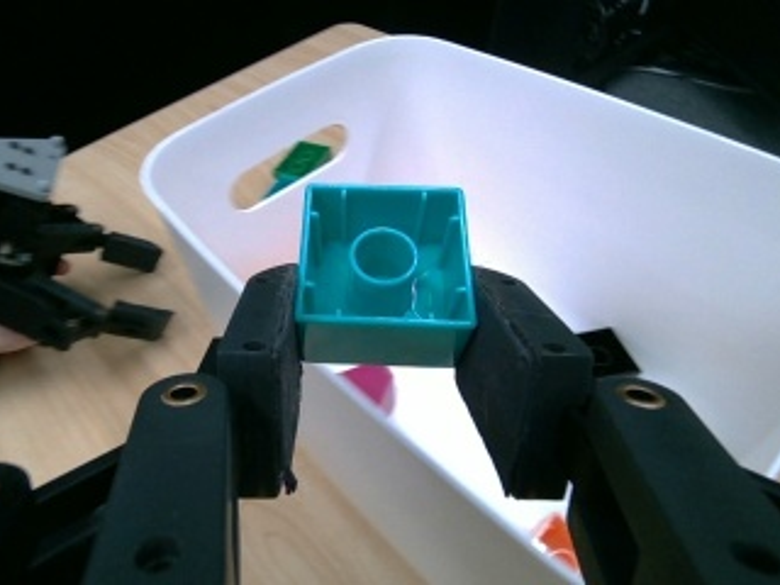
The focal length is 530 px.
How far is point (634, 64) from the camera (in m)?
1.72
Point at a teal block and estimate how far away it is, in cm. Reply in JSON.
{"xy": [383, 286], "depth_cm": 9.7}
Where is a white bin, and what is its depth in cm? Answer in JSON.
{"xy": [678, 237], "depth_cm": 24.0}
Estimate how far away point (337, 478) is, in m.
0.26
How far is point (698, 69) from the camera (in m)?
1.69
